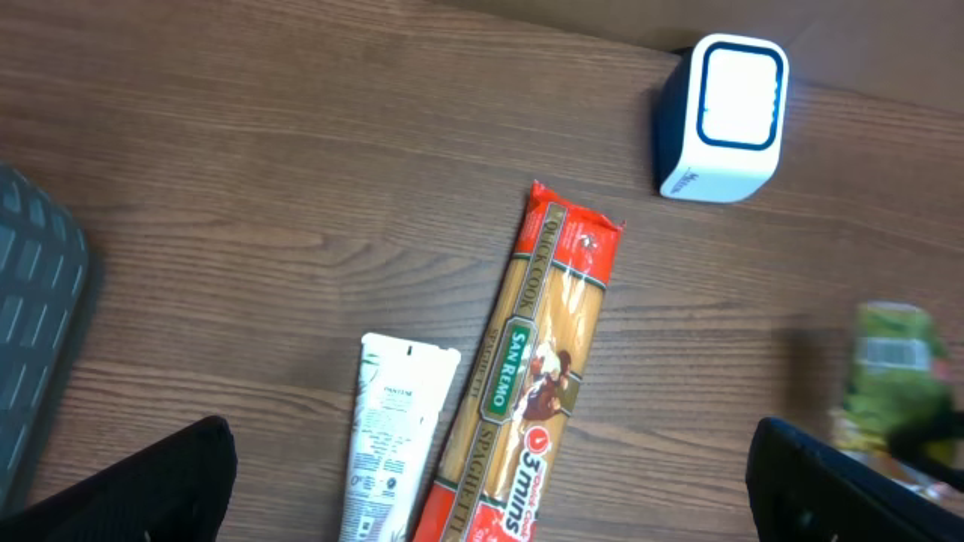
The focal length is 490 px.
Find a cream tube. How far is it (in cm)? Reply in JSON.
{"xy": [407, 371], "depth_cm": 36.9}
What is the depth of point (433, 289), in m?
0.405
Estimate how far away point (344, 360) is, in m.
0.381
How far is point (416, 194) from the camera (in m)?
0.425
